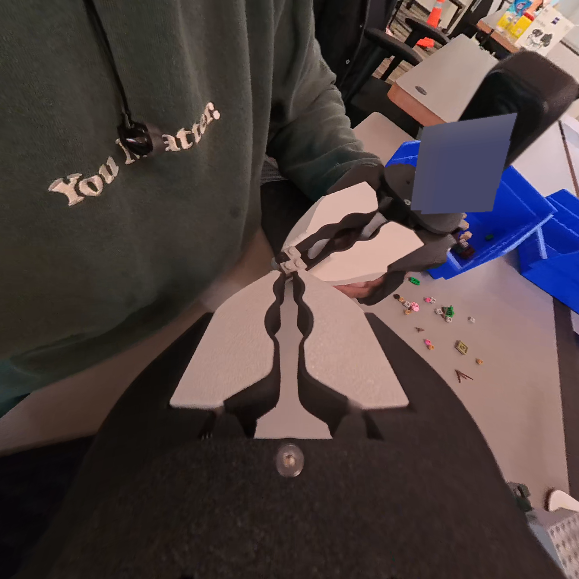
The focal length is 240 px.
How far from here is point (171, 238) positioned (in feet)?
0.64

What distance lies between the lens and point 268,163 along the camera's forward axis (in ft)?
1.32

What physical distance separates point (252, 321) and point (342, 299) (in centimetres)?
3.9

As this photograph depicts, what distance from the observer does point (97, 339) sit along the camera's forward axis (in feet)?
0.67

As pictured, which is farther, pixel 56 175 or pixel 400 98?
pixel 400 98

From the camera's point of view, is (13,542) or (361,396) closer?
(361,396)

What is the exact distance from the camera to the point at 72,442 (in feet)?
0.58

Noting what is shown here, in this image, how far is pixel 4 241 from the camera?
10.9 cm

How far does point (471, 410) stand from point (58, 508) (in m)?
0.42

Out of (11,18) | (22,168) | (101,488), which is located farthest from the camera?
(22,168)

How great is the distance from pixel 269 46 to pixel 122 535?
0.28m

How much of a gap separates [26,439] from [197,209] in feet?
0.70

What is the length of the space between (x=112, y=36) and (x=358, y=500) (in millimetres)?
186

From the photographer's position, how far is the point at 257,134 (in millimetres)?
237

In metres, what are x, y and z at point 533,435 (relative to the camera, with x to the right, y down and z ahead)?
(0.337, 0.201, 0.336)

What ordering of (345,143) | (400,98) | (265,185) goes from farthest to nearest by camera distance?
(400,98) → (265,185) → (345,143)

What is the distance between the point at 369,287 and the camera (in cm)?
19.0

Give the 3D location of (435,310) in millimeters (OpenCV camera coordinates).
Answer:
(227, 33, 377)

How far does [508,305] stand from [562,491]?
27.5 centimetres

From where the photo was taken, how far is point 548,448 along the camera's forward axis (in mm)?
335

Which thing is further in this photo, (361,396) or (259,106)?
(259,106)

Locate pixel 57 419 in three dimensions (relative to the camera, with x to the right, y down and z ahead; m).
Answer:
(-0.180, 0.100, 0.188)

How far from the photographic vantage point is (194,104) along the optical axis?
154mm
